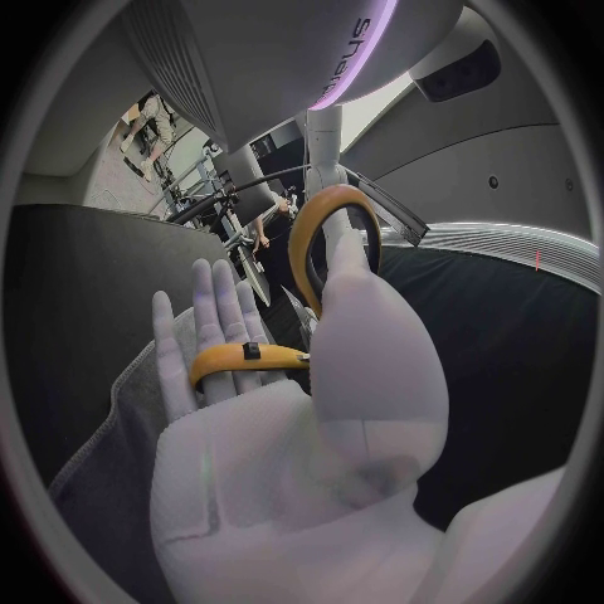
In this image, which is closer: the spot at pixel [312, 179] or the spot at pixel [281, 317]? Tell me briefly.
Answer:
Should be the spot at pixel [312, 179].
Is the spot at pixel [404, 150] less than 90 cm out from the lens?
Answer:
no
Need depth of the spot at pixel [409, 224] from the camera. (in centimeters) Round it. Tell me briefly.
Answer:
About 63 cm from the camera.
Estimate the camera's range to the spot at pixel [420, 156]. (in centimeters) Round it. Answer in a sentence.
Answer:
I'd say 102 cm.
